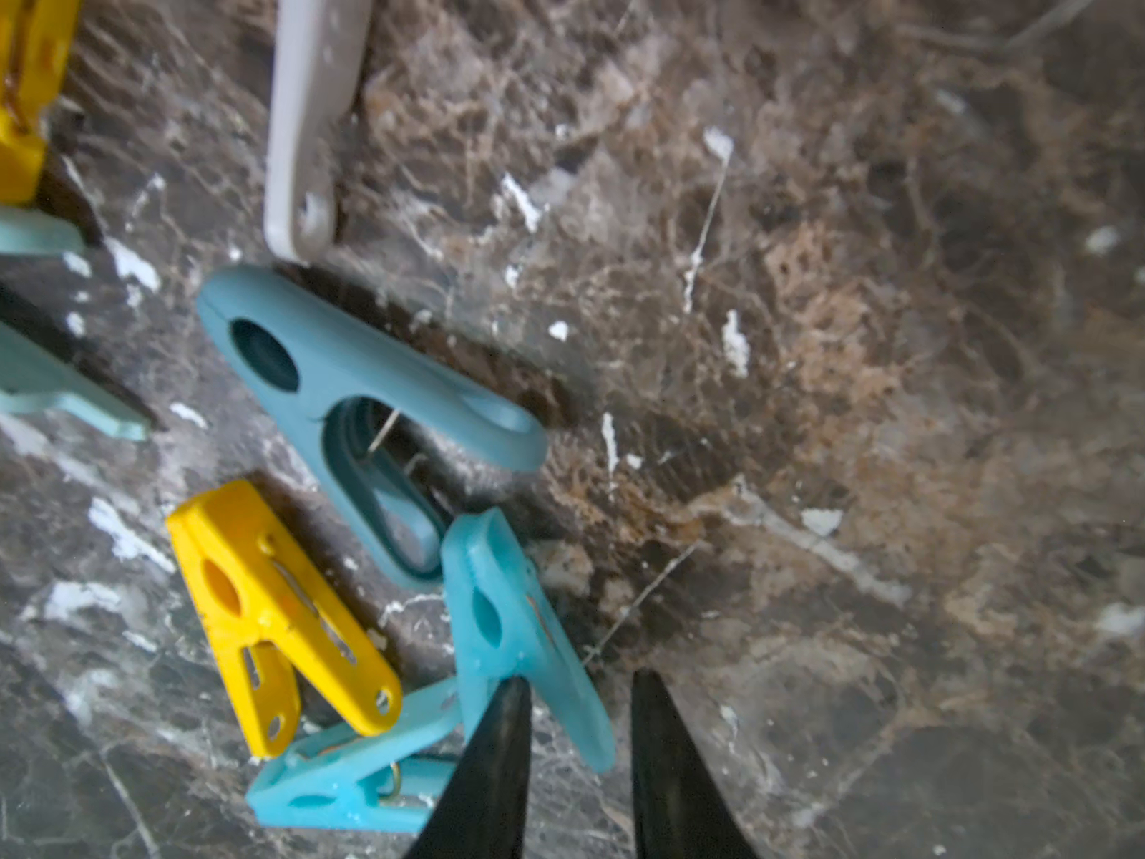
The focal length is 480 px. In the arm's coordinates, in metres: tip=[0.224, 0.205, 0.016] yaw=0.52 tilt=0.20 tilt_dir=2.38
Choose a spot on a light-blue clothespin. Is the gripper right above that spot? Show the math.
Light-blue clothespin: pixel (509, 617)
Spot straight below the gripper: (580, 701)
Offset right in the image ≈ -0.012 m
Offset up in the image ≈ 0.021 m
Image right, in the arm's axes = (cos(yaw), sin(yaw)) = (cos(0.52), sin(0.52)) = (0.868, 0.497)
Image up, in the arm's axes = (-sin(yaw), cos(yaw)) = (-0.497, 0.868)
Move = offset right * image right + offset up * image up = -0.012 * (0.868, 0.497) + 0.021 * (-0.497, 0.868) = (-0.021, 0.012) m
Target = tip + move = (0.224, 0.205) + (-0.021, 0.012) = (0.203, 0.217) m
Length of the move = sqrt((-0.021)^2 + 0.012^2) = 0.024 m
Lined up (within 0.02 m)? 0.024 >= 0.02, so no
